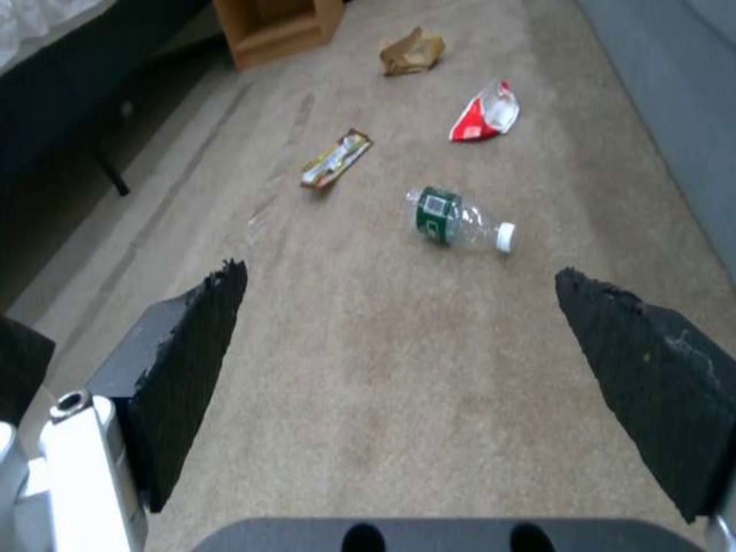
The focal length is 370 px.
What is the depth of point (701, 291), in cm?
44.3
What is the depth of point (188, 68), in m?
1.776
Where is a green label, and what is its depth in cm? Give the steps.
Position in the image: (435, 202)
Endpoints: (417, 208), (448, 218)
Apparent size = sqrt((448 - 417)**2 + (218 - 208)**2) = 33 px
Real size ~ 5.1 cm
Depth = focal length * real size / apparent size = 370 * 5.1 / 33 = 57.2 cm
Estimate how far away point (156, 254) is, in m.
0.850
